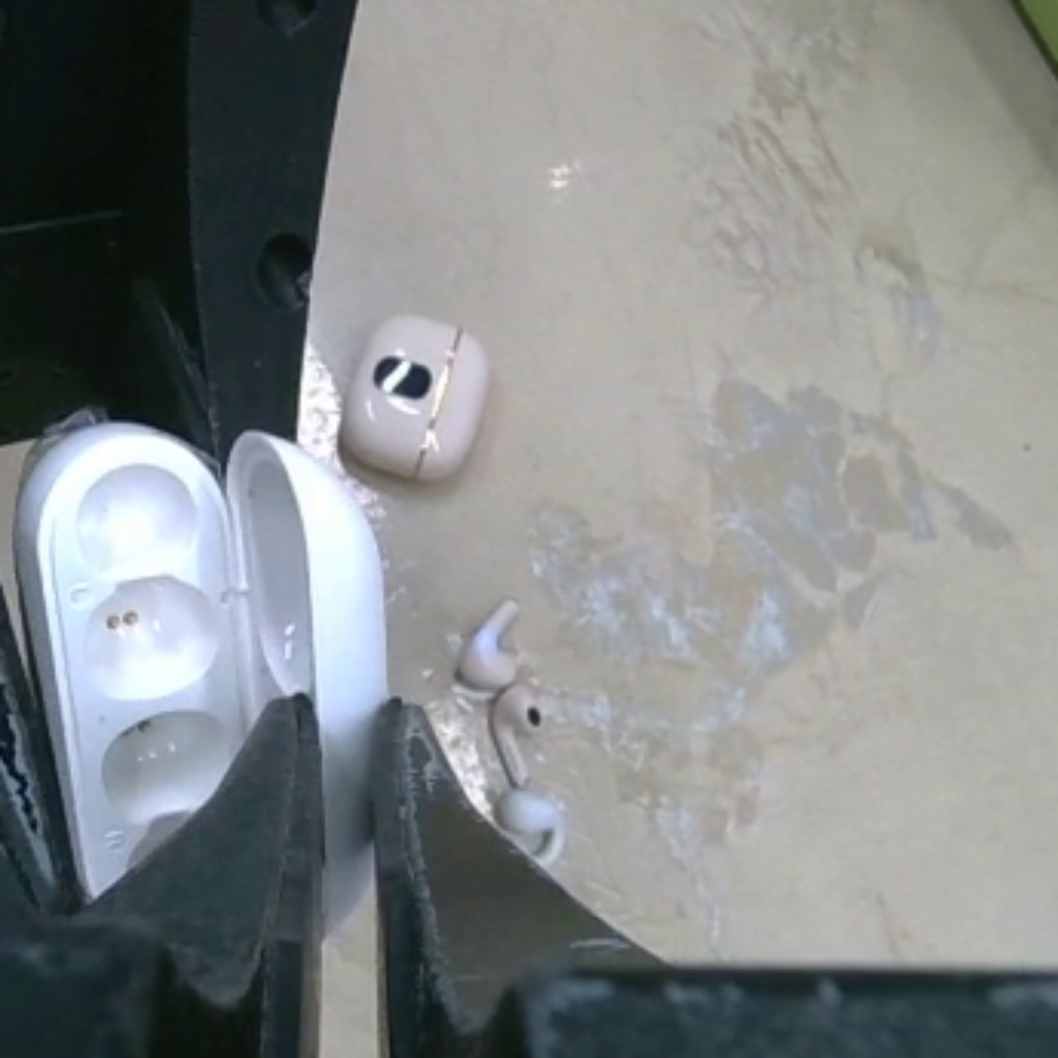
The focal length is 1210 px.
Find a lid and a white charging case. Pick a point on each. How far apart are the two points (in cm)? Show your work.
Lid: pixel (314, 568), depth ≈ 14.1 cm
White charging case: pixel (191, 599), depth ≈ 15.3 cm
Difference across the image ≈ 1.6 cm
Depth difference = 15.3 − 14.1 = 1.2 cm
Total distance = √(difference across the image² + depth difference²) = √(1.6² + 1.2²) = 2.0 cm
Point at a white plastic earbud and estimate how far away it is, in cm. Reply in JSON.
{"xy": [492, 667], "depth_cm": 38.5}
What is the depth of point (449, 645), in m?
0.40
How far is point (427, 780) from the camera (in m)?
0.11
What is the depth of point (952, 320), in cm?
43.9
